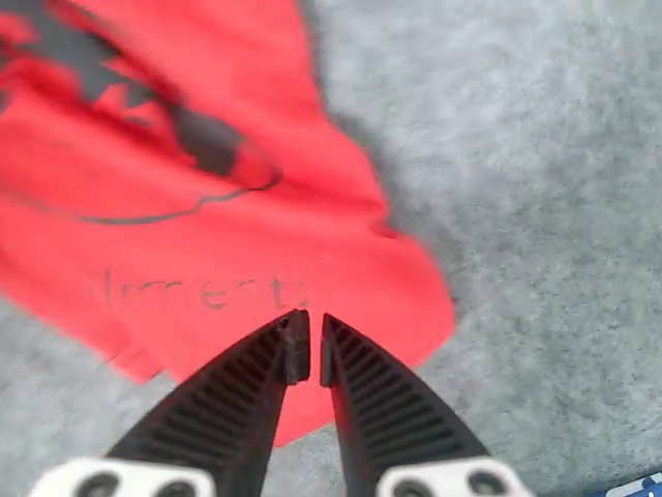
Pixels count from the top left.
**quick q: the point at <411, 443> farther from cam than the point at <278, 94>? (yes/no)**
No

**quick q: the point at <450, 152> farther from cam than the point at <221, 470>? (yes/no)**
Yes

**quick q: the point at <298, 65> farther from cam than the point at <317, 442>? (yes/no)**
No

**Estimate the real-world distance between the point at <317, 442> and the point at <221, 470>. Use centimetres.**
16.4 cm or so.

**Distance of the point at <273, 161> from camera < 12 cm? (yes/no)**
No

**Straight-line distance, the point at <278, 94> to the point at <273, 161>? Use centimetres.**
About 2.4 cm.

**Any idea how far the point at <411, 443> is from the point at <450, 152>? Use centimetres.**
Around 12.3 cm, point to point.

